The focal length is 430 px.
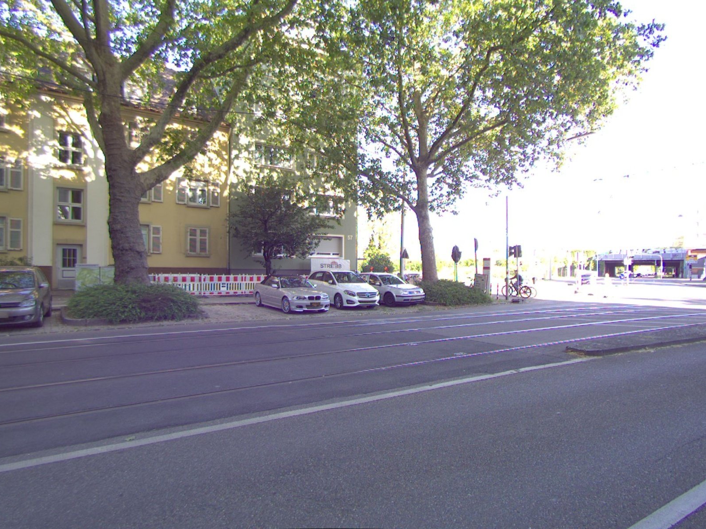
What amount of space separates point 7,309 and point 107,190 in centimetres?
470

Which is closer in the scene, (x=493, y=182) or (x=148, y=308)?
(x=148, y=308)

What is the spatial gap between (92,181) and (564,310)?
23722 mm

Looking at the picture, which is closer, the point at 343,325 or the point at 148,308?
the point at 343,325

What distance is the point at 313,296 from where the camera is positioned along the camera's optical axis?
1579 cm

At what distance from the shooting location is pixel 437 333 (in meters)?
9.63

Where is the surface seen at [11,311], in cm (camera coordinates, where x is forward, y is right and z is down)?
(1052, -853, 111)

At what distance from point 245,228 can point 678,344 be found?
908 inches

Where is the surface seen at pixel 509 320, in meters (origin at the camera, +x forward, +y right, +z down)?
(12.29, 4.36, 1.51)

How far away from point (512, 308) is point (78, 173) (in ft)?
74.1

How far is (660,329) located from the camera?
32.4 feet

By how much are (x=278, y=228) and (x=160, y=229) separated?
23.0 feet

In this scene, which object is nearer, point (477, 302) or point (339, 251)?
point (477, 302)

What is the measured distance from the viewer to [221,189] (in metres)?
27.6

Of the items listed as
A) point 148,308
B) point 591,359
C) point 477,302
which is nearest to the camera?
point 591,359

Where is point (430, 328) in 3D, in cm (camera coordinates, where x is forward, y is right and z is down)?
(1042, 185, 147)

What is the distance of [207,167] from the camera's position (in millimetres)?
27070

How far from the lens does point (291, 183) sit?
26.8 meters

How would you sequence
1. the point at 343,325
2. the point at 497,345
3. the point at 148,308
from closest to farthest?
the point at 497,345, the point at 343,325, the point at 148,308

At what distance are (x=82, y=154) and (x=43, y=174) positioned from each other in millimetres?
2105

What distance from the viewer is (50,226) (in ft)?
72.6

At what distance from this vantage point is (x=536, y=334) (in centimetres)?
970

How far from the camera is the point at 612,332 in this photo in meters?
9.29
